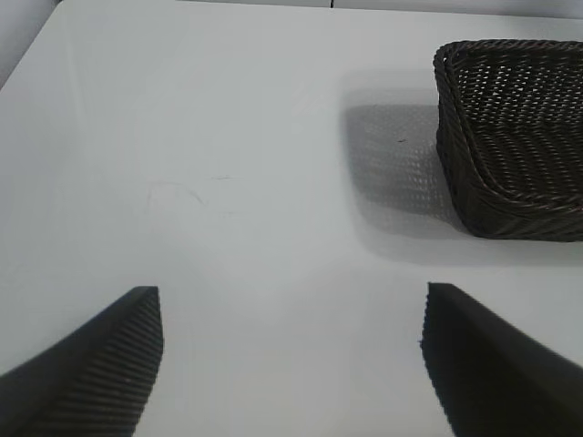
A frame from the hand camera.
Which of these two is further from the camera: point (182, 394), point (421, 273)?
Point (421, 273)
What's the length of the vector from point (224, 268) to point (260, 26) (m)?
0.372 meters
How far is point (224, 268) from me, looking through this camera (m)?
0.394 meters
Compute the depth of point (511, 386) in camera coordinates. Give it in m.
0.083 meters
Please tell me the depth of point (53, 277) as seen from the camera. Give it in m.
0.378 meters
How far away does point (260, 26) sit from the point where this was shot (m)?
0.626 meters
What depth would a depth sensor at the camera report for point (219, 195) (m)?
0.443 meters
